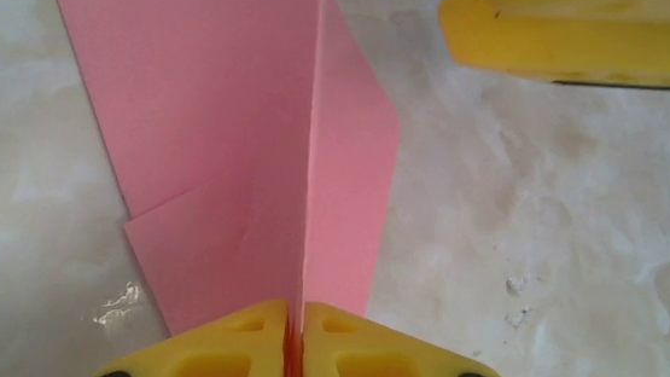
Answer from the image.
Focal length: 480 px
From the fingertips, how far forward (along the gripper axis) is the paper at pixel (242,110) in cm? approximately 6.0cm
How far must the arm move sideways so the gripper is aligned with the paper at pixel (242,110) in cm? left by 1.6cm
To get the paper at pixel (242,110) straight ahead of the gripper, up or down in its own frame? up
